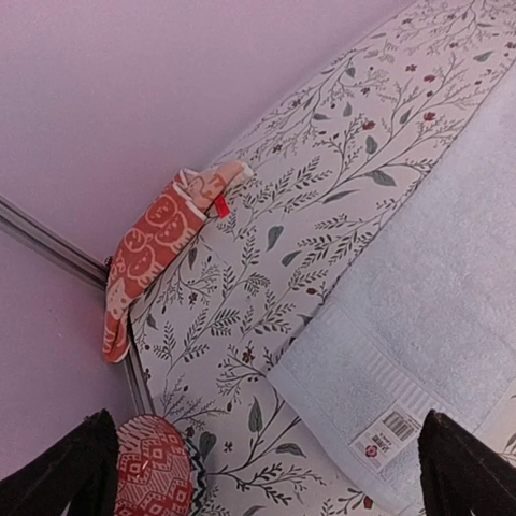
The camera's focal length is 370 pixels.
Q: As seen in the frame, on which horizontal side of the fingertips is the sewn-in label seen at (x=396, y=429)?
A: right
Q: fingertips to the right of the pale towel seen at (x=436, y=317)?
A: no
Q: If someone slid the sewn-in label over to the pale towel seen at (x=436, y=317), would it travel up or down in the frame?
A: up
